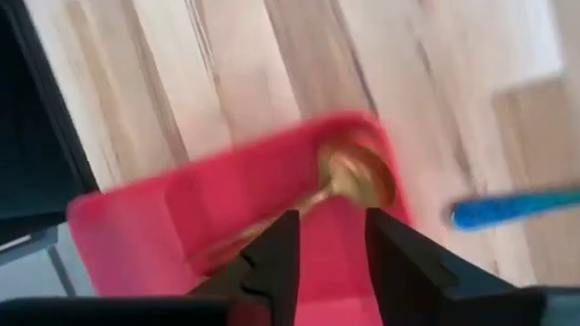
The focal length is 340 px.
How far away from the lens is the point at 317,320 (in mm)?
234

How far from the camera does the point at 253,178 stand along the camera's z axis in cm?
22.9

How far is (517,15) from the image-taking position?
15.9 centimetres

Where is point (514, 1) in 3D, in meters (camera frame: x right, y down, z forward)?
(0.106, -0.077, 0.158)

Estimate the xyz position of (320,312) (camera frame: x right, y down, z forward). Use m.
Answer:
(0.021, 0.102, 0.232)

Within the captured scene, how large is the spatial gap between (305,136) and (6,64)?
0.843 feet

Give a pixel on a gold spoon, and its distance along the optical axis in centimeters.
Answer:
(353,178), 19.4 centimeters

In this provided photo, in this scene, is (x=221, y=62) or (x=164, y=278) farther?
(x=164, y=278)

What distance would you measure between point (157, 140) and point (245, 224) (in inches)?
3.48

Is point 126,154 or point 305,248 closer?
point 305,248

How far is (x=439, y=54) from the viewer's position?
0.17m

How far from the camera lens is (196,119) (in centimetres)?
23.4

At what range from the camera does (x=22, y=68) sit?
0.918 ft

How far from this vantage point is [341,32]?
189 mm

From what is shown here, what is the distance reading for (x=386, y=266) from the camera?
0.08 m

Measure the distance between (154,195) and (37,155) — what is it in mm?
121

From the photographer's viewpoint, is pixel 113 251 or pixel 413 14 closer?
pixel 413 14

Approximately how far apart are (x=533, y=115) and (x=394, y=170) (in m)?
0.07
